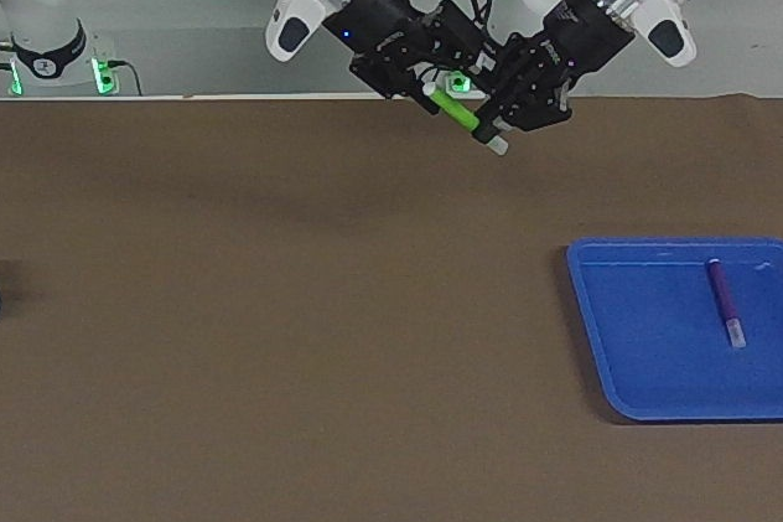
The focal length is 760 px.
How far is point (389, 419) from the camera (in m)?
0.93
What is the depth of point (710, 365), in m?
0.97
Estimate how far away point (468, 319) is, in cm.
101.2
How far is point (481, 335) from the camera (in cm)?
99.3
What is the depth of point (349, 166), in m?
1.16
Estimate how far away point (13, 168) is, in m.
1.14
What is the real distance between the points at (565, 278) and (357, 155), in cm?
35.6
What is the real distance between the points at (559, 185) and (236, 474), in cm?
63.9
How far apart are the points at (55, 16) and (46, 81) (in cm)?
13.2
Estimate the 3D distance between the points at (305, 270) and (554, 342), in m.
0.34
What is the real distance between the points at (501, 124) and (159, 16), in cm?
128.0
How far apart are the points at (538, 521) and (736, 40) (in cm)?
169.2
